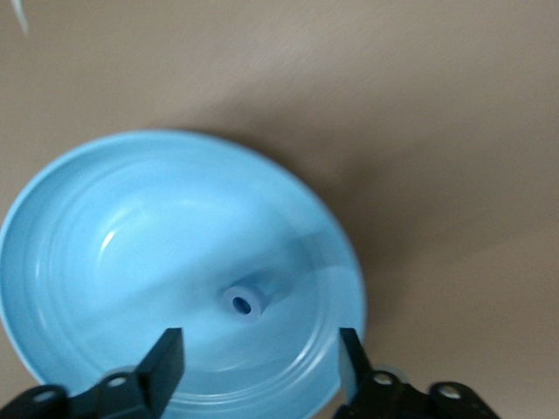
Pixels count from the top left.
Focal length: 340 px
the surface at (322, 114) camera range (inches)	6.8
direct distance the blue plate near (78, 218)–the surface at (113, 236) (inches)	0.8
the blue plate near (78, 218) distance from viewpoint (inches)	7.1
camera range to the surface at (214, 401) (inches)	8.5
camera depth of the surface at (141, 113) (inches)	6.8
depth at the surface at (147, 145) (inches)	6.2
the surface at (83, 209) distance to camera (inches)	7.0
the surface at (141, 113) / the surface at (214, 401) distance (inches)	7.1
